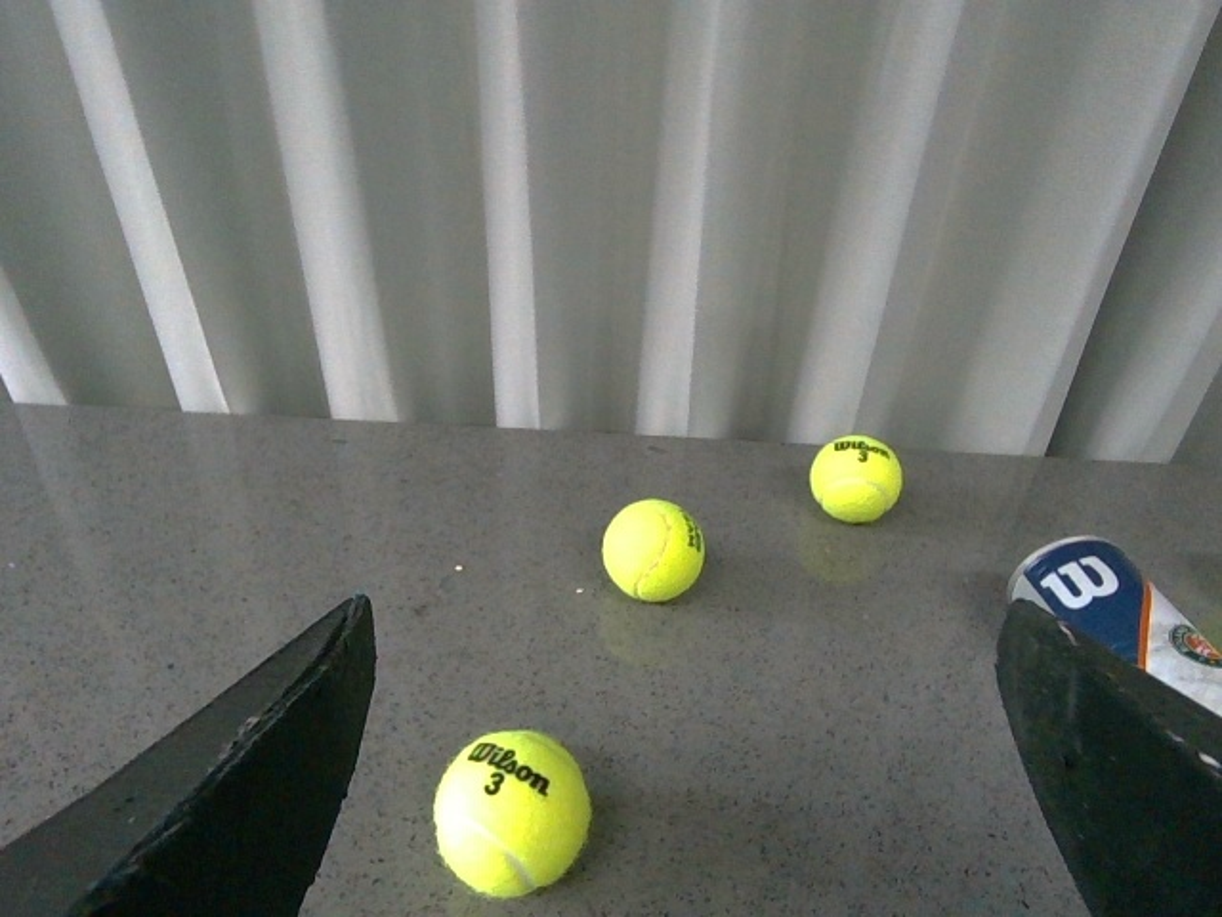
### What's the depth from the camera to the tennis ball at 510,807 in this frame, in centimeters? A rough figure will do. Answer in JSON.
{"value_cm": 31}

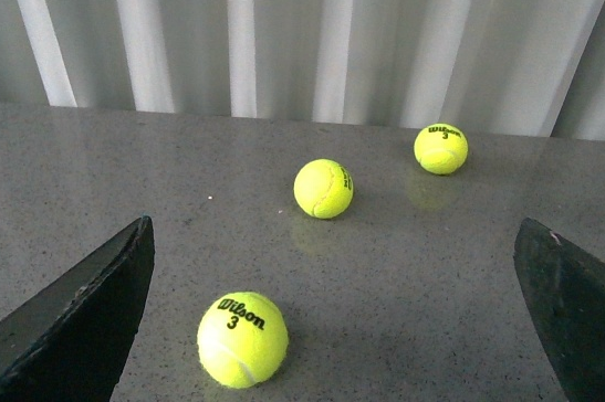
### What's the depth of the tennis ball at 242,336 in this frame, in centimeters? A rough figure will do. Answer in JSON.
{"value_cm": 31}

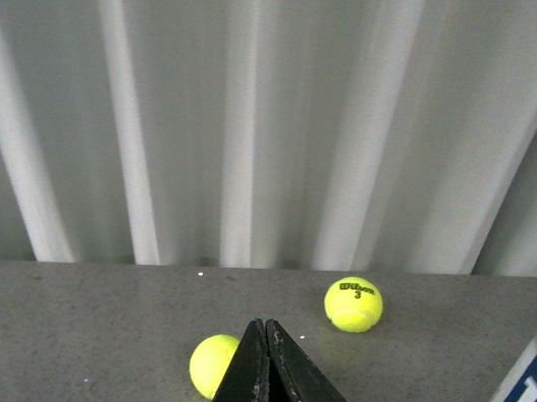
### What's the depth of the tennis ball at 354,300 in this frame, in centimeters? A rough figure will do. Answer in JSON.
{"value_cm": 49}

